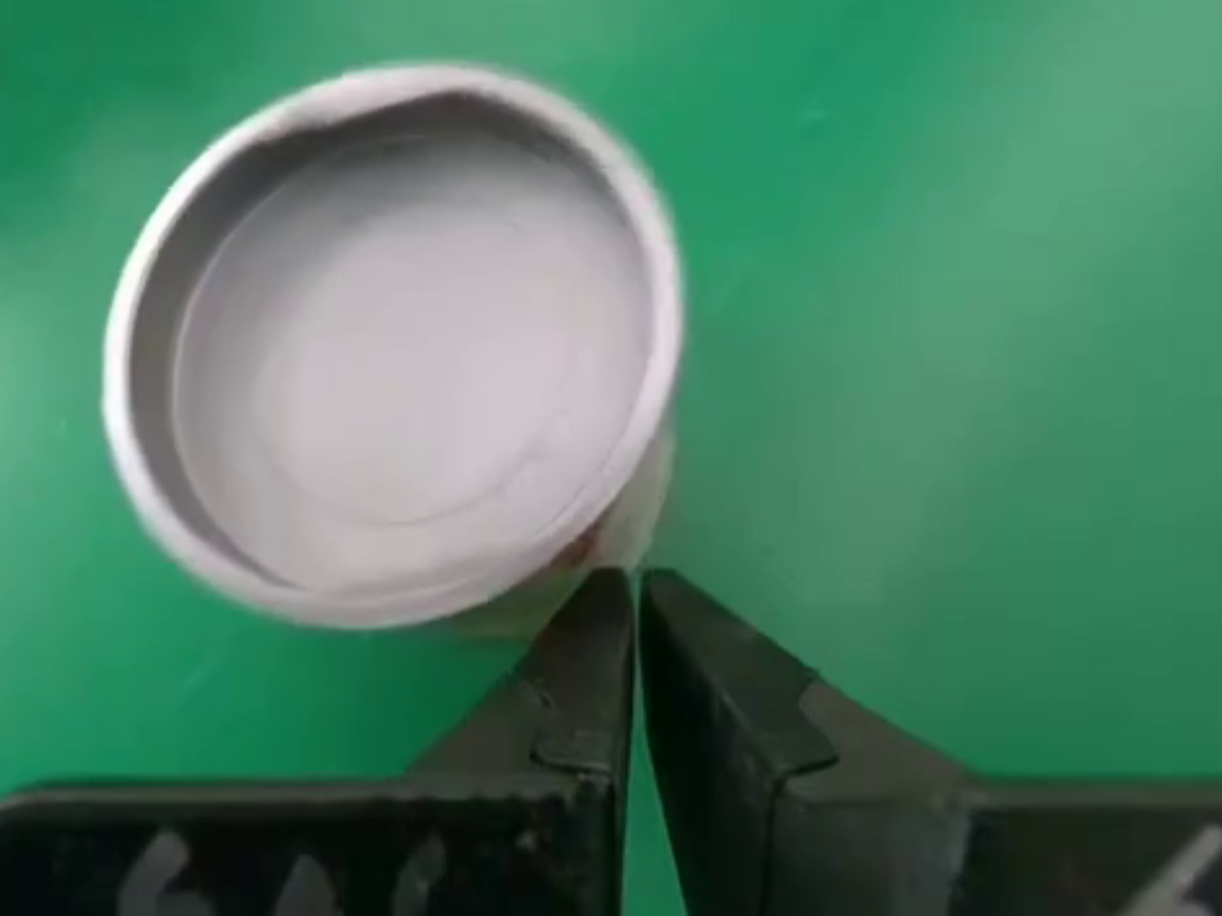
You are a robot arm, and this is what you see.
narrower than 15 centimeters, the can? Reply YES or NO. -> YES
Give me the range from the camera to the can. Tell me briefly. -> Around 9.9 centimeters.
